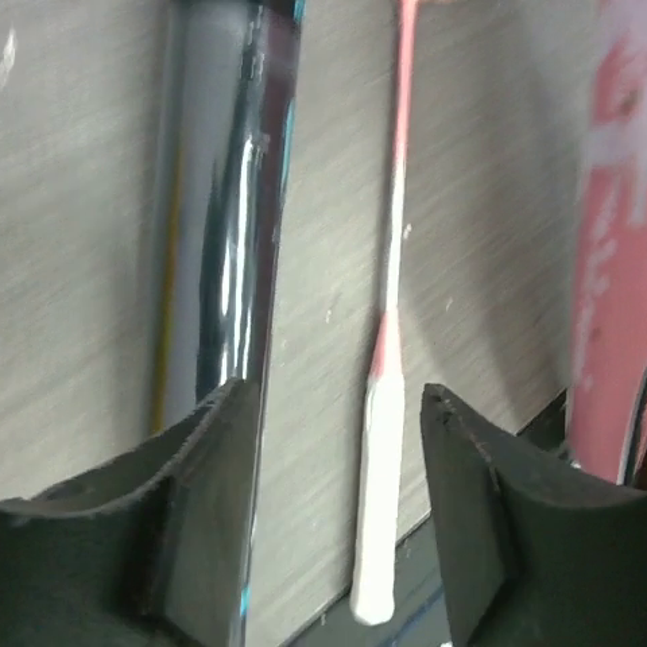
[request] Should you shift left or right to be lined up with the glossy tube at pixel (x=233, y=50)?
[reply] left
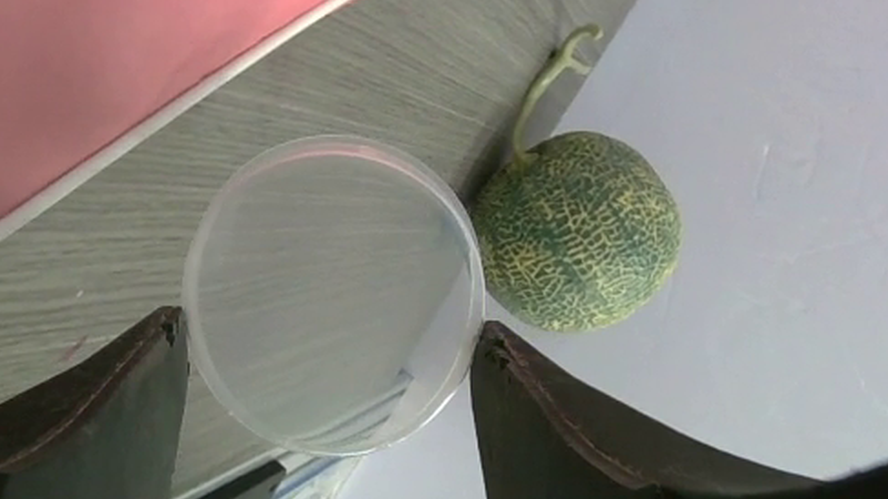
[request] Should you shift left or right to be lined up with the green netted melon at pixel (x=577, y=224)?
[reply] right
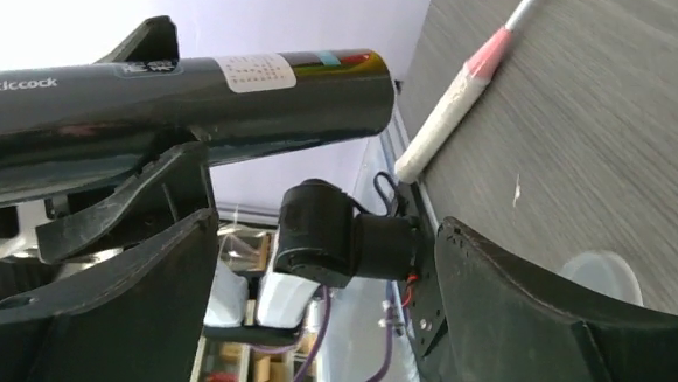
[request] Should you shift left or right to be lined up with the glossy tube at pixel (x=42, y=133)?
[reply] left
